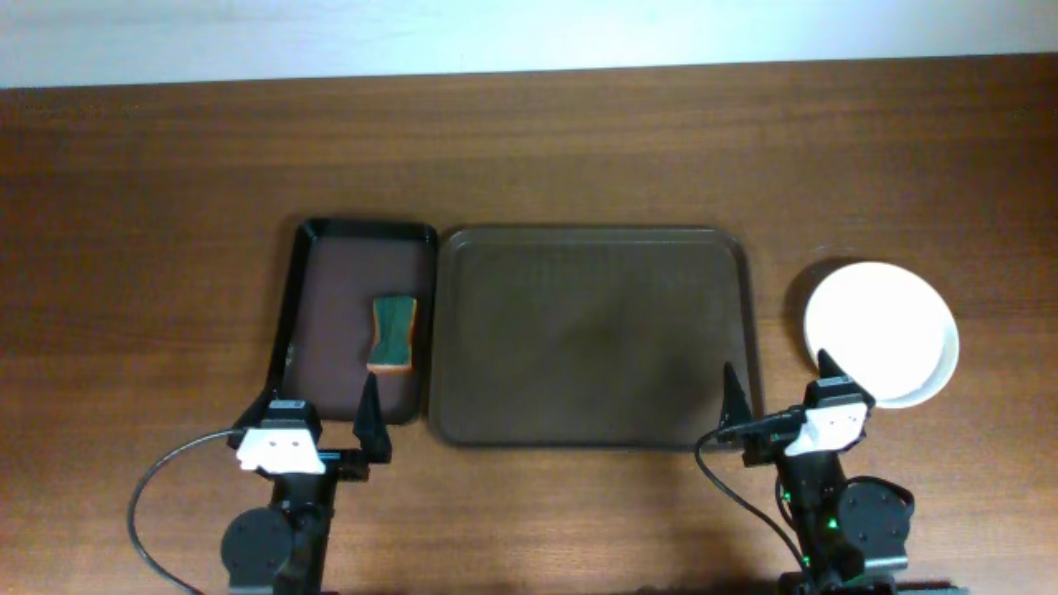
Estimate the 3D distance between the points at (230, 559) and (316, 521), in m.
0.101
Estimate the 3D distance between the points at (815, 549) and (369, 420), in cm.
41.9
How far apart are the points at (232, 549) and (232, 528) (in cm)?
1.7
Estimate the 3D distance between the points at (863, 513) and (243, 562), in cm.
49.0
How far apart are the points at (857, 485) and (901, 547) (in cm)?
5.5
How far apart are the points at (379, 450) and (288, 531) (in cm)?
13.8
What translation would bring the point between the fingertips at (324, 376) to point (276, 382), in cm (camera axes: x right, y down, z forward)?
-4.9, 0.7, -0.1
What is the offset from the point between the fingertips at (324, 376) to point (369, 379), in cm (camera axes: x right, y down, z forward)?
4.9, 0.1, -1.8
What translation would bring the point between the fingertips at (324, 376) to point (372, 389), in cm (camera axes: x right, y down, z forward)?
5.2, 1.2, -1.5
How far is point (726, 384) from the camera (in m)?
0.762
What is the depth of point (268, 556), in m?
0.592
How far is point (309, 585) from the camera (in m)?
0.669
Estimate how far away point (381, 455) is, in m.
0.739
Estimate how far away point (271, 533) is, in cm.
60.0
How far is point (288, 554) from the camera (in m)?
0.597
